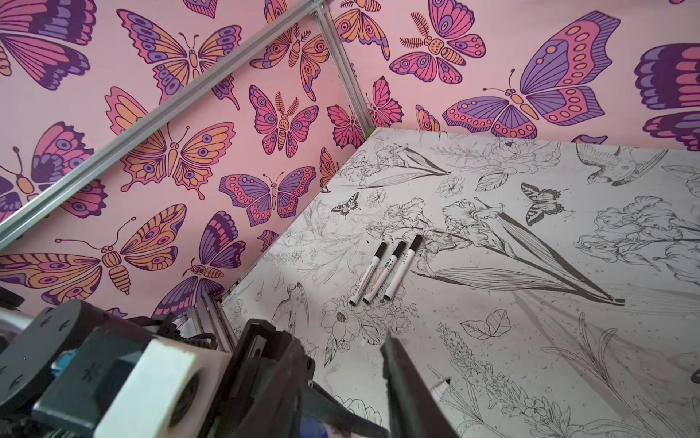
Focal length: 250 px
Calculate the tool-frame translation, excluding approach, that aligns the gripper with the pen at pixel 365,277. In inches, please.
1.9 inches right and 9.4 inches down
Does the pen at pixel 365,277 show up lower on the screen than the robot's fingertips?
no
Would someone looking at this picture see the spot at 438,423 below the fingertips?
yes
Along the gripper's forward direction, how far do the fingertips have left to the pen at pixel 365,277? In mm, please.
322 millimetres
